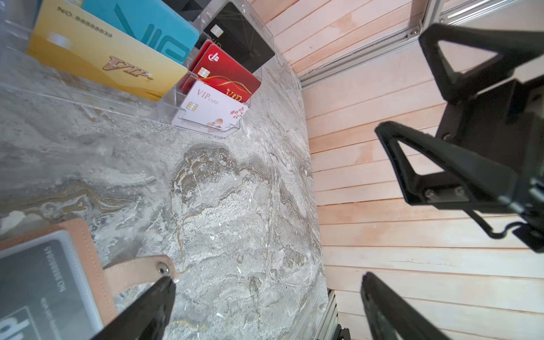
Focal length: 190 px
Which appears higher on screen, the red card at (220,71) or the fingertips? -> the red card at (220,71)
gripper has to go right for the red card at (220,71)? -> no
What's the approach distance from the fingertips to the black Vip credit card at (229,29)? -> ~6.7 inches
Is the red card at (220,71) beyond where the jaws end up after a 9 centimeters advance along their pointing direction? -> yes
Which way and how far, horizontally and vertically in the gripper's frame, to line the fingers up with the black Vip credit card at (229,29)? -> left by 1.3 inches, up by 4.9 inches
